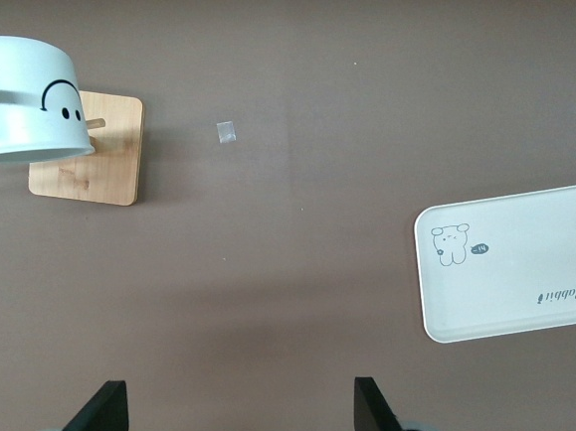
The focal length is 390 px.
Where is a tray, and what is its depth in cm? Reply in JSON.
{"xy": [499, 260], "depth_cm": 59.6}
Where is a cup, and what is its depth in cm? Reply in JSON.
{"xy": [24, 111], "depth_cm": 29.6}
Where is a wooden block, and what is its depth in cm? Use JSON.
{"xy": [103, 176], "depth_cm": 57.0}
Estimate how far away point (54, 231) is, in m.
0.59
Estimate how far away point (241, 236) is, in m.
0.59
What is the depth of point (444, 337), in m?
0.60
